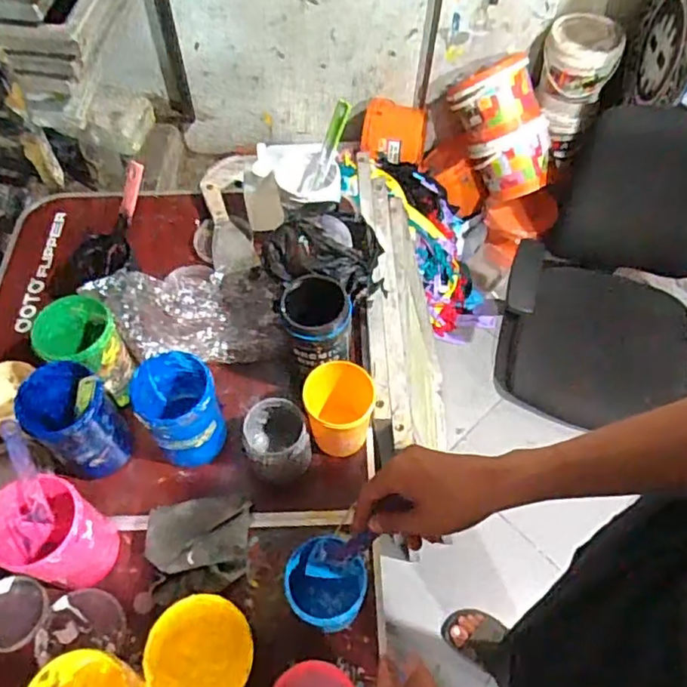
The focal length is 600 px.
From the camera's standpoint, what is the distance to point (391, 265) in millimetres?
934

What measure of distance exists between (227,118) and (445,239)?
81.5 centimetres

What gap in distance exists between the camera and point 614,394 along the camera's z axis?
1565mm

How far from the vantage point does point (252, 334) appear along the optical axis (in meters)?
0.861

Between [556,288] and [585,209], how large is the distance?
0.225 m

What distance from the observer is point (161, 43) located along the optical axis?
1.651m

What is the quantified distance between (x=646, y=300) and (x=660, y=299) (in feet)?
0.130

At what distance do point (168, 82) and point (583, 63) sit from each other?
3.783 feet

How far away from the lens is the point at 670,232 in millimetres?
1617

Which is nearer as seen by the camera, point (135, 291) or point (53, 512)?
point (53, 512)

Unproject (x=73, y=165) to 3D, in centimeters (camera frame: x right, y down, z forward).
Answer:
(-75.0, -49.4, 166.3)

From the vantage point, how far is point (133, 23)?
1542mm

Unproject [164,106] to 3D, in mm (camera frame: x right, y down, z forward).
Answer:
(-548, -724, 1830)

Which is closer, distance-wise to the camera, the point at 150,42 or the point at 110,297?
the point at 110,297

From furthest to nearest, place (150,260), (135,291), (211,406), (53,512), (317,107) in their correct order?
(317,107), (150,260), (135,291), (211,406), (53,512)

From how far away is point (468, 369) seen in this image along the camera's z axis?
1.653m

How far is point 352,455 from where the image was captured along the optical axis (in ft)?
2.643

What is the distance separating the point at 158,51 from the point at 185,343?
3.838ft

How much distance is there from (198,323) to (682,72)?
1175 mm

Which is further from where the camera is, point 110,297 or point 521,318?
point 521,318

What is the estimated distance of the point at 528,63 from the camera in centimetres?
147.4

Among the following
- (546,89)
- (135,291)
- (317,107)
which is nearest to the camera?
(135,291)

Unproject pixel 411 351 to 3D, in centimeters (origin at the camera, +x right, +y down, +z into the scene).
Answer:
(15.8, 1.9, 140.2)
